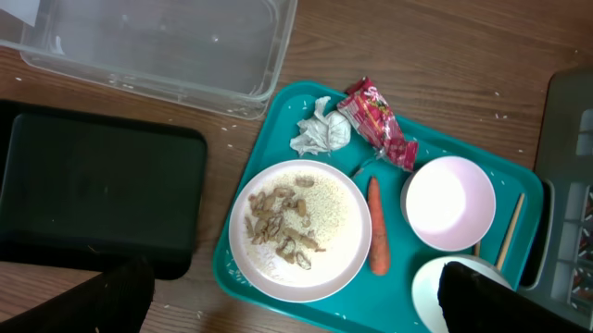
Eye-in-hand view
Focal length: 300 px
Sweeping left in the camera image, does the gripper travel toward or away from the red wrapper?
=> away from
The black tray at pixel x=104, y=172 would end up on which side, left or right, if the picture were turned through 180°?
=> right
